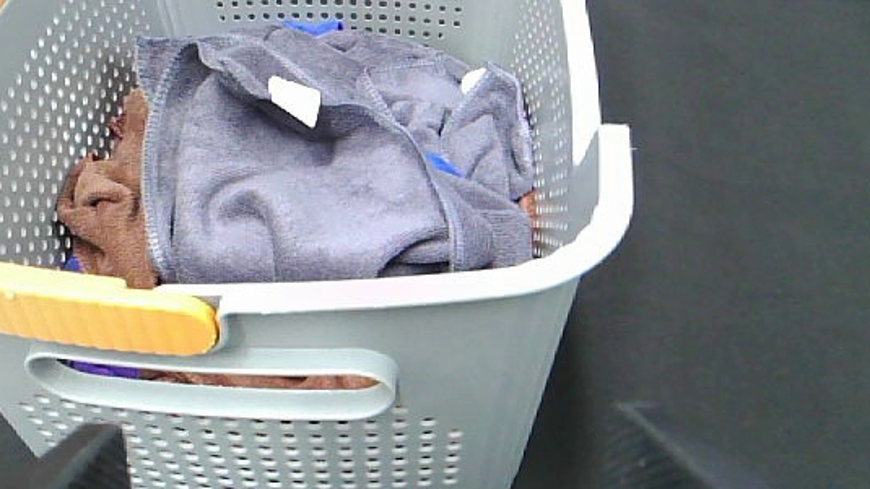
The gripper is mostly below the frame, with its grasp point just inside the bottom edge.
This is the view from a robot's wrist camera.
The left-right offset of the grey-purple towel near (314, 174) with respect to the end effector is 0.7 in left.
For the fingers to line up with the brown cloth near (103, 205), the hand should shift 4.9 in left.
Measured left/right from the fingertips, the grey perforated basket near (330, 444) sits 0.3 in left.
The brown cloth near (103, 205) has a depth from the camera of 16.1 in.
